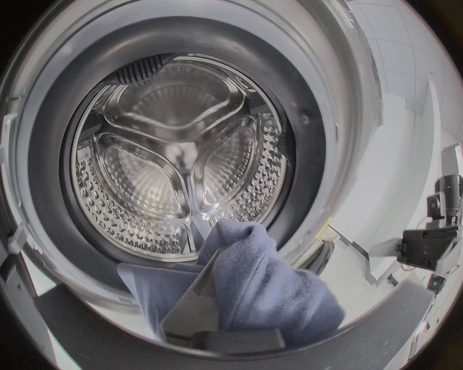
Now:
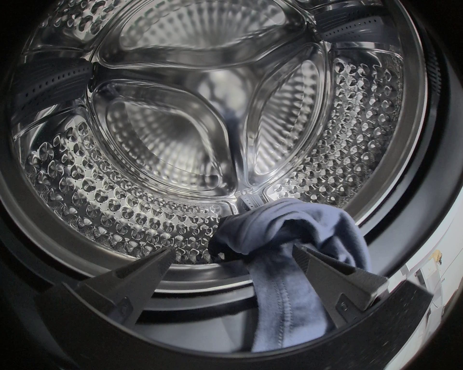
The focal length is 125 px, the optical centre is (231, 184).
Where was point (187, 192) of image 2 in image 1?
[155, 215]
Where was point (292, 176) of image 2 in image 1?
[231, 207]
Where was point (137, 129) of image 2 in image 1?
[126, 170]
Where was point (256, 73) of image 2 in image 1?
[202, 143]
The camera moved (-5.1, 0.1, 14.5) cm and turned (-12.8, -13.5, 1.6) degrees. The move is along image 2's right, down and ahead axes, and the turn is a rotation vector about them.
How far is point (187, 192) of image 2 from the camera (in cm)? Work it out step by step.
Match in image 1: (155, 215)
Lens distortion: too large to triangulate
Depth ≈ 27.7 cm
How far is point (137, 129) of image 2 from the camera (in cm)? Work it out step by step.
Match in image 1: (126, 170)
Lens distortion: too large to triangulate
Depth ≈ 18.9 cm
